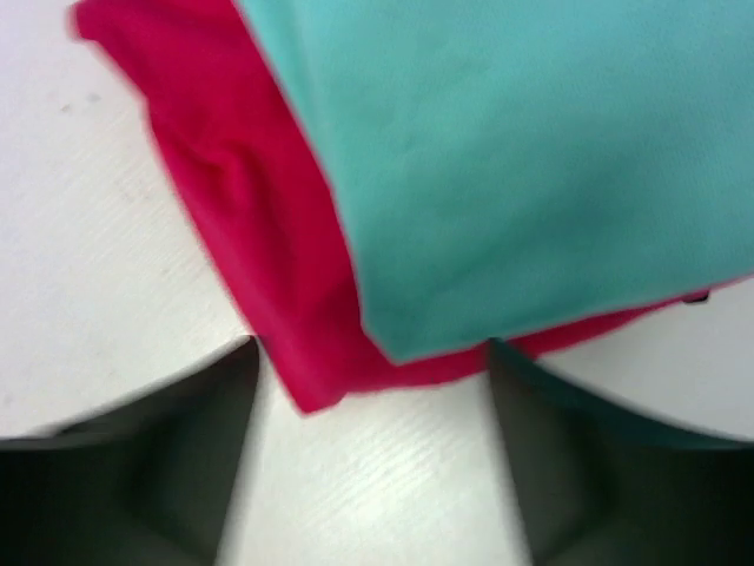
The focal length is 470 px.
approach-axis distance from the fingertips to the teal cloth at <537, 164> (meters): 0.030
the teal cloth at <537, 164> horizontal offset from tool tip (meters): right: 0.050
